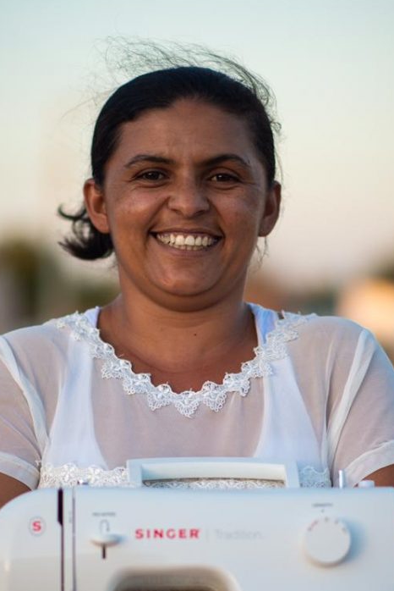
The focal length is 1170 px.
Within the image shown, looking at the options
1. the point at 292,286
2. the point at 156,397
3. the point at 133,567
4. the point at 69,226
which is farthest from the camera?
the point at 292,286

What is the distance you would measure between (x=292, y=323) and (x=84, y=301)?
40.0m

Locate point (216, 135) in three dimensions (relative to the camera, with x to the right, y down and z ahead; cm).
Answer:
(3, -29, 218)

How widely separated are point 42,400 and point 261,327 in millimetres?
461

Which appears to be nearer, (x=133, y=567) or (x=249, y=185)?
(x=133, y=567)

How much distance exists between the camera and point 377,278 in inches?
2329

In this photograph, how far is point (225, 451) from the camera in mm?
2050

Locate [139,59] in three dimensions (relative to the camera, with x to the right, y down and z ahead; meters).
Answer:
(-0.12, -0.50, 2.54)

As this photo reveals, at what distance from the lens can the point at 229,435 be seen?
2.07 m

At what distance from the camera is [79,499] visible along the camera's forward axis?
5.89 feet

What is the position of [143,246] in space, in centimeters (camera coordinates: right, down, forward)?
(-10, -9, 220)

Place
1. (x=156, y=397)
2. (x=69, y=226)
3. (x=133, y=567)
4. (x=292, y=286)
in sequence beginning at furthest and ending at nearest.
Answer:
(x=292, y=286) → (x=69, y=226) → (x=156, y=397) → (x=133, y=567)

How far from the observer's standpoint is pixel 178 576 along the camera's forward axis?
1802 millimetres

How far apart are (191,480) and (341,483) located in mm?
251

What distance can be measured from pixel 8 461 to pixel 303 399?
21.2 inches

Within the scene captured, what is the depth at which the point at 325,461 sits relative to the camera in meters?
2.05

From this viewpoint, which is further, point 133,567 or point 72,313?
point 72,313

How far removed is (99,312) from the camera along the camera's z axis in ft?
7.68

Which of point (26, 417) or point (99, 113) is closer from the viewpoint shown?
point (26, 417)

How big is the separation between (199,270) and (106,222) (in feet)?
1.04

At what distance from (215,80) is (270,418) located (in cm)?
67

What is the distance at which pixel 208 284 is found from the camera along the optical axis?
7.18ft

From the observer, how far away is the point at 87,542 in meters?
1.78
